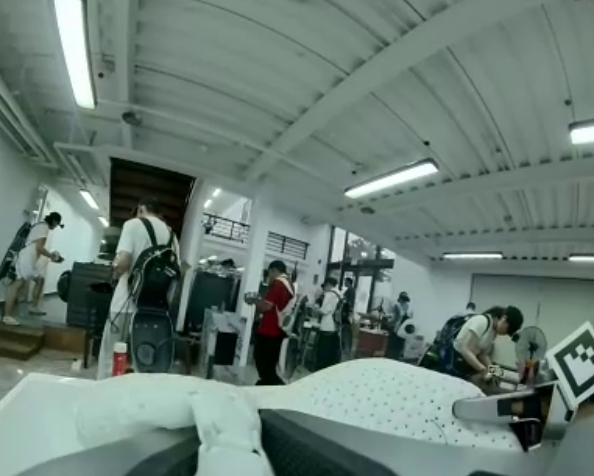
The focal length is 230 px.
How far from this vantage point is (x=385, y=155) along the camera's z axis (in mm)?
2758

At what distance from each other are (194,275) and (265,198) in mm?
1574

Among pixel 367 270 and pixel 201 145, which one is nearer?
pixel 201 145

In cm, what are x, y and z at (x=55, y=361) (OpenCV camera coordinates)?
(-244.9, 112.8, 138.5)

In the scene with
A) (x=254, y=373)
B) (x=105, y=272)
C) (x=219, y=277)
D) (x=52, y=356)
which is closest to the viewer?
(x=52, y=356)

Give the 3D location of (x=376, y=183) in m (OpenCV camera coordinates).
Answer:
(0.895, -0.628, 2.749)

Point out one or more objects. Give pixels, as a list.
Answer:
- bathtub (24, 425)
- mat (398, 400)

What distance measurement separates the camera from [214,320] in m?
2.44

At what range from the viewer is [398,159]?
2.78m

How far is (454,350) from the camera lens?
1770 millimetres

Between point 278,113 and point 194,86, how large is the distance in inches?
32.86

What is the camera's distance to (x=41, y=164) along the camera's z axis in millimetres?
2246

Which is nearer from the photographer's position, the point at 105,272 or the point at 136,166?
the point at 105,272

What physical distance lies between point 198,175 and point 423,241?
4.48 metres

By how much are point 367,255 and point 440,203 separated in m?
2.35

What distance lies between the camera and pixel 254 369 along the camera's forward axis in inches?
115.39

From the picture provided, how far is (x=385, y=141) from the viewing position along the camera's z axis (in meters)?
2.53

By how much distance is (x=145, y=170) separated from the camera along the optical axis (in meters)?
3.15
